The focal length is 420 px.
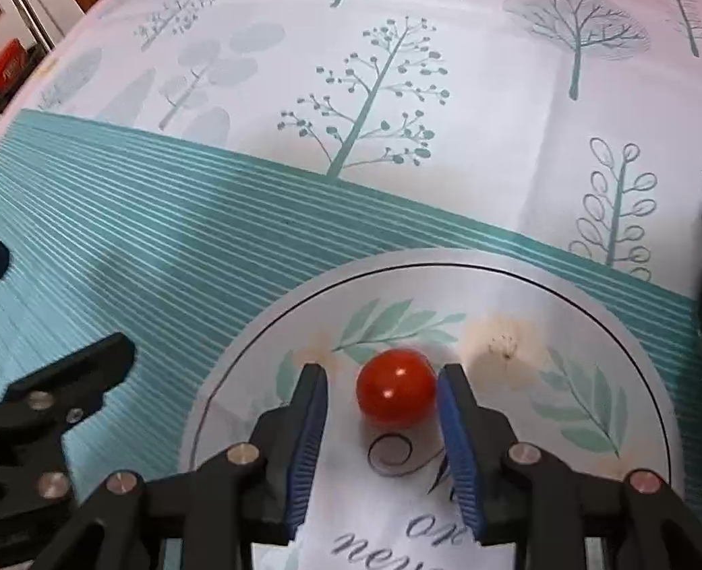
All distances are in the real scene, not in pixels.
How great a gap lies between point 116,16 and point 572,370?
503 mm

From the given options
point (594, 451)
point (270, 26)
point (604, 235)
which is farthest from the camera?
point (270, 26)

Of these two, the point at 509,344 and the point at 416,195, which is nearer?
the point at 509,344

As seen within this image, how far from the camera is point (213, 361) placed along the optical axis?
6.48 inches

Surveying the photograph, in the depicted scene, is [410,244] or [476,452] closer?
[476,452]

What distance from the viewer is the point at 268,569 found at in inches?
5.16

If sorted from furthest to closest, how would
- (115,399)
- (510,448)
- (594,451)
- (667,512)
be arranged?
(115,399), (594,451), (510,448), (667,512)

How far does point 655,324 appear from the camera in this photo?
130 millimetres

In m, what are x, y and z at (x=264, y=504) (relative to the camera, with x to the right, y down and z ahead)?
(-0.017, 0.041, 0.069)

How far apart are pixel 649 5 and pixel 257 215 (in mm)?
306

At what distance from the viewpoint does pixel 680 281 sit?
132 mm

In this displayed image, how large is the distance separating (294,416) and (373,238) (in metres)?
0.092

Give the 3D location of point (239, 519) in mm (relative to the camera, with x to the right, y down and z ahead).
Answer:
(-20, 41, 62)

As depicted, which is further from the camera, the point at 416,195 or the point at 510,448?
the point at 416,195

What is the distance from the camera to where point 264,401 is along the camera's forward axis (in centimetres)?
15.4

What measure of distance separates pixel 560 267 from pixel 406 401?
8.1 cm

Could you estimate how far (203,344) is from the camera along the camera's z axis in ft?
0.552

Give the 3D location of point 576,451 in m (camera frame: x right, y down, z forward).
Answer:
(0.080, 0.061, 0.123)

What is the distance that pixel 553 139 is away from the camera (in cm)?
16.6

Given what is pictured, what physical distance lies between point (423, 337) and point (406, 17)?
19.5cm

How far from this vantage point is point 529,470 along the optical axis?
0.065 meters

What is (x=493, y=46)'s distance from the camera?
0.192 metres

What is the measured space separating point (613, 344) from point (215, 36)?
30.8cm
